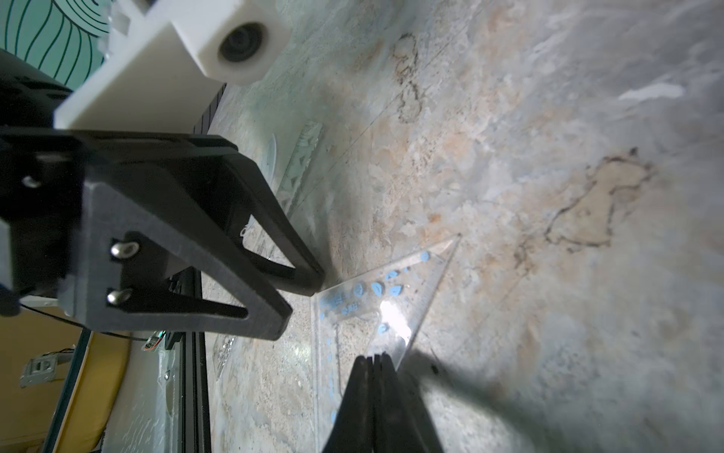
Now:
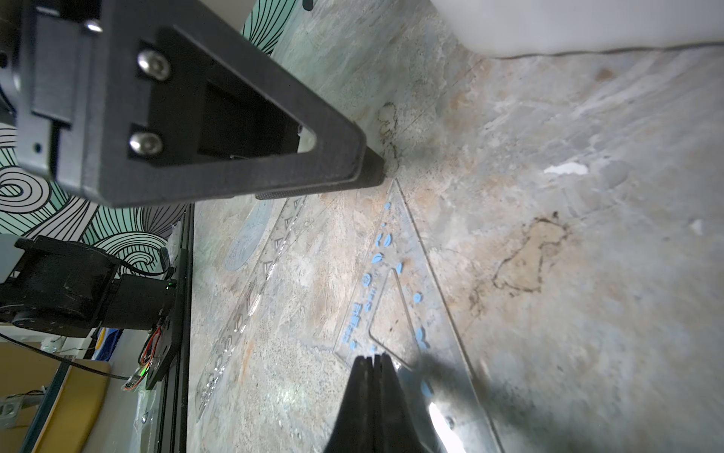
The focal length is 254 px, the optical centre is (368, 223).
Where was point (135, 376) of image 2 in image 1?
[153, 338]
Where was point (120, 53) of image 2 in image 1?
moved
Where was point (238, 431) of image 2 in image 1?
[257, 390]
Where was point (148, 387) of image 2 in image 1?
[167, 348]
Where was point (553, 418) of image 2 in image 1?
[624, 388]
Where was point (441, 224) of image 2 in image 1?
[477, 173]
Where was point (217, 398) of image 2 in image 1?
[234, 359]
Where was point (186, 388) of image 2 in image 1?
[204, 348]
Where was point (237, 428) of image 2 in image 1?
[256, 387]
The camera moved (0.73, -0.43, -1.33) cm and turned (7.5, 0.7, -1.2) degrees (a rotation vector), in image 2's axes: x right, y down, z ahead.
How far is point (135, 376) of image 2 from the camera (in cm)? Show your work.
Match in image 1: (153, 338)
Lens distortion: small, but non-square pixels can throw off triangulation
Depth ≈ 30.8 cm
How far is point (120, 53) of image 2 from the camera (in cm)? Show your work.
Match in image 1: it moved, so can't triangulate
Depth ≈ 7.2 cm
